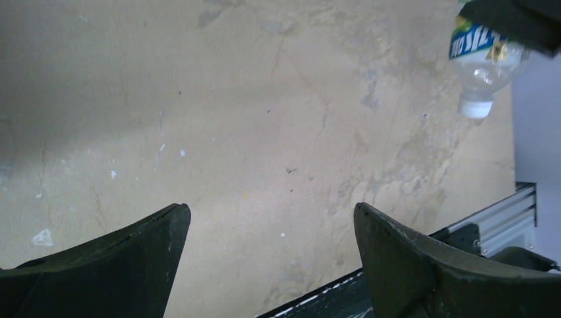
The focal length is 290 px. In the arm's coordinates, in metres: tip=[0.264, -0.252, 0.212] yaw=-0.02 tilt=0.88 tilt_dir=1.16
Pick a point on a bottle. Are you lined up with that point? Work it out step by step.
Bottle: pixel (487, 56)
Spot straight below the gripper: (205, 174)
Gap right in the image: about 0.219 m
Gap up in the image: about 0.114 m
Image right, in the arm's axes = (cos(yaw), sin(yaw)) = (cos(-0.02), sin(-0.02)) = (1.000, -0.020)
Image up, in the arm's axes = (-sin(yaw), cos(yaw)) = (0.020, 1.000)
Move = gap right * image right + gap up * image up = 0.219 * (1.000, -0.020) + 0.114 * (0.020, 1.000) = (0.221, 0.110) m
New position = tip + move = (0.264, -0.252) + (0.221, 0.110) = (0.485, -0.142) m
Length of the move = sqrt(0.221^2 + 0.110^2) = 0.247 m
Lined up (within 0.02 m)? 0.247 >= 0.02, so no
